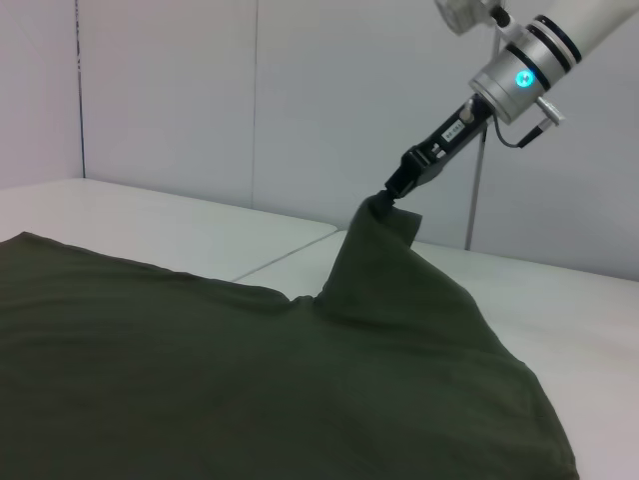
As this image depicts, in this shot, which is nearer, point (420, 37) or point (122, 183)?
point (420, 37)

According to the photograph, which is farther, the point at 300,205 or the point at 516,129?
the point at 300,205

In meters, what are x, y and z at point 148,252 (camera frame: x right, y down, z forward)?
(-0.209, 0.011, 0.778)

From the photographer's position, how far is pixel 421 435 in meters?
0.425

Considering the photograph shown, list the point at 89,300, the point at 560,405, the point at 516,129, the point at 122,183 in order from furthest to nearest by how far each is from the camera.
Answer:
the point at 122,183
the point at 516,129
the point at 89,300
the point at 560,405

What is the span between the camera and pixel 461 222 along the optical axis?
897 millimetres

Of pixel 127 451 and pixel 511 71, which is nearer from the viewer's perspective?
pixel 127 451

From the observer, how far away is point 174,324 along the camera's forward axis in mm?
574

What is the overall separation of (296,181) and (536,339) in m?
0.510

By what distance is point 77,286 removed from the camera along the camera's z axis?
644 millimetres

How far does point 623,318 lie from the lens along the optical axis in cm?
67.2

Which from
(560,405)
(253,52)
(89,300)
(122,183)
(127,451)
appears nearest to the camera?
(127,451)

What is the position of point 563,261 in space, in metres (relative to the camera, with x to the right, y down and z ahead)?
(0.346, 0.024, 0.845)

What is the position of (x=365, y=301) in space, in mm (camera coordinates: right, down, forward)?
(53, 57, 601)

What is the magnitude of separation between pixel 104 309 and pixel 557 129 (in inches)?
23.91

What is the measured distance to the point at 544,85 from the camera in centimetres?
51.8

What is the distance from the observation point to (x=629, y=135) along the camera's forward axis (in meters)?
0.773

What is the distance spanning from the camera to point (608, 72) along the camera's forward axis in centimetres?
76.7

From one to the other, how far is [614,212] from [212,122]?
64.0cm

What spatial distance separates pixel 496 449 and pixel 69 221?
69.3 centimetres

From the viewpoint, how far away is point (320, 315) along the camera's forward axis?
599mm

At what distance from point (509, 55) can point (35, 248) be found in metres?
0.577

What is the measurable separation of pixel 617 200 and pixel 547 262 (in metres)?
0.121
